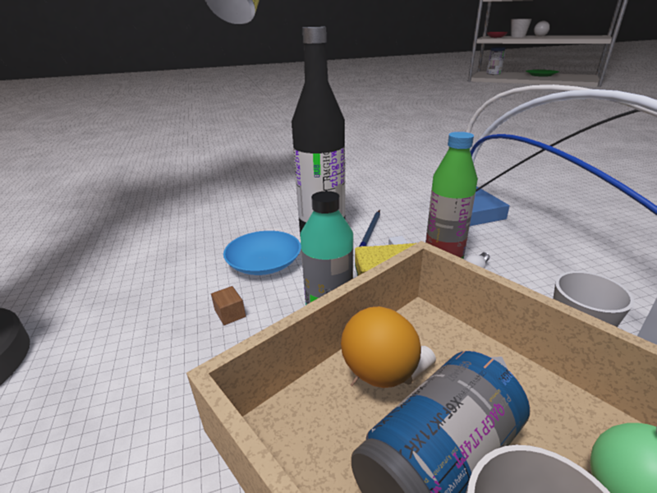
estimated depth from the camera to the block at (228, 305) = 17.8 in
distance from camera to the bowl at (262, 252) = 23.5 in
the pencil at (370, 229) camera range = 25.1 in
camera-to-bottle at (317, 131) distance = 20.5 in
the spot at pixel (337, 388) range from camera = 14.9 in
